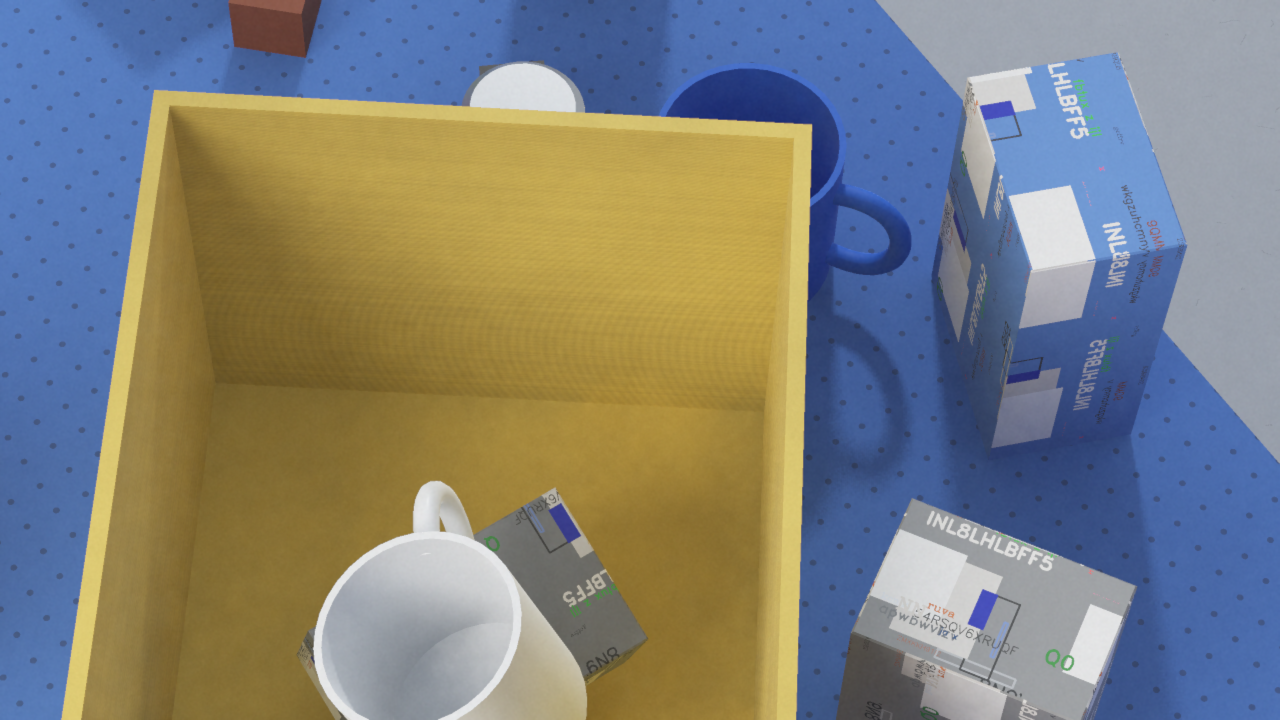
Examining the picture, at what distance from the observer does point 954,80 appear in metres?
2.583

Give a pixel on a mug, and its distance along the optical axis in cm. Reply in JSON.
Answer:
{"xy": [441, 632], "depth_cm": 135.0}

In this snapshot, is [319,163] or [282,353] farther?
[282,353]

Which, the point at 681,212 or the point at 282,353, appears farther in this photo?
the point at 282,353

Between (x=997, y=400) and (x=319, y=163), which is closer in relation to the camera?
(x=319, y=163)

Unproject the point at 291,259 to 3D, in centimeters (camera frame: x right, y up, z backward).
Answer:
(-14.7, 4.2, -143.8)

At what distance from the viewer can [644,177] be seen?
4.501 ft

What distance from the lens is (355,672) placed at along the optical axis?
1308 mm

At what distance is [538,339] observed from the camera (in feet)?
4.871

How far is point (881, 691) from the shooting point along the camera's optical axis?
1.330 metres

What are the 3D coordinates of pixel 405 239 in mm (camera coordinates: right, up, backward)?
(-98, 50, -1420)

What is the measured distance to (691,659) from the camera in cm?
146.6

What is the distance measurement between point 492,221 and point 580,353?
109mm

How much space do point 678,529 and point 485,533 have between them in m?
0.145

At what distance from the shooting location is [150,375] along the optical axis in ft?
4.369

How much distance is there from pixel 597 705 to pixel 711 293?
18.2cm

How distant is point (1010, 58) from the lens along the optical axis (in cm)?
259.5

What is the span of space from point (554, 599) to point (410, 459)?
0.532ft
